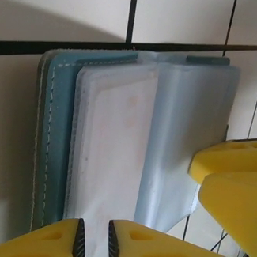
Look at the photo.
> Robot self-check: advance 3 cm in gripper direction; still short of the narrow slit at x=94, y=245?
no
